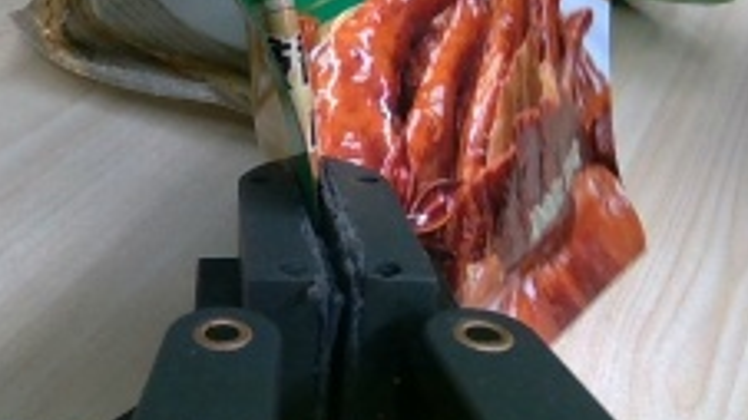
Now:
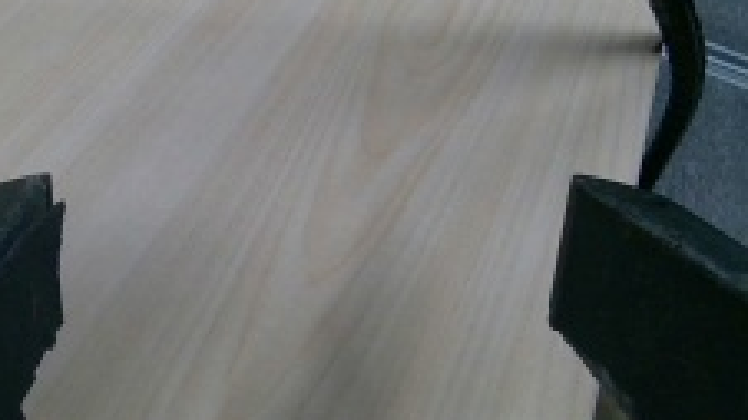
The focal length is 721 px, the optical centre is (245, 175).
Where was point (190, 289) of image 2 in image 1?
out of view
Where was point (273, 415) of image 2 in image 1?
out of view
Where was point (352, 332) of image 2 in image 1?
out of view
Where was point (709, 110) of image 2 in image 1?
hidden
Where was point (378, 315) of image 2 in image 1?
out of view
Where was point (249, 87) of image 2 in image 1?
out of view
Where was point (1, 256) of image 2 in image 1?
on the gripper
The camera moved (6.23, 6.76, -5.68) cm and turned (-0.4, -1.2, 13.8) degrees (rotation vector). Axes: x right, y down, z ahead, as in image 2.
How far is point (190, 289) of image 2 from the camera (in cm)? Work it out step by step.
Match in image 1: out of view, so can't triangulate
Depth by eye ≈ 16.8 cm
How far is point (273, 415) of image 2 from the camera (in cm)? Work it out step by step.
Match in image 1: out of view, so can't triangulate
Depth by eye ≈ 15.1 cm
